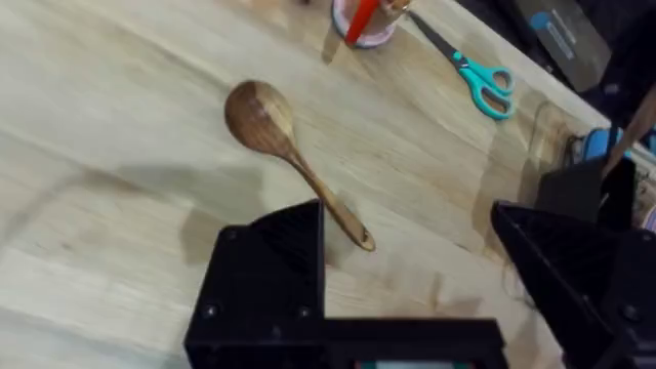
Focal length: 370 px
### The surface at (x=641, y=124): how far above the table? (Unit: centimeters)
16.7 cm.

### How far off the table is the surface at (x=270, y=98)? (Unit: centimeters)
1.7 cm.

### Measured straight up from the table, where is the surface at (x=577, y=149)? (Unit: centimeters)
2.3 cm.

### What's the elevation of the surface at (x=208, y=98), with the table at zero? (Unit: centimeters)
0.0 cm.

